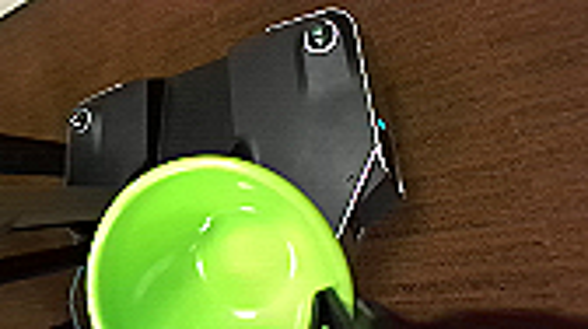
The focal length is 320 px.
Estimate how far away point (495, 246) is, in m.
0.621
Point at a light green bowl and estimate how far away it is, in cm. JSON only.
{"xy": [218, 250], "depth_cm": 17.4}
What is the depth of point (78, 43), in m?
1.078
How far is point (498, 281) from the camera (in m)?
0.621
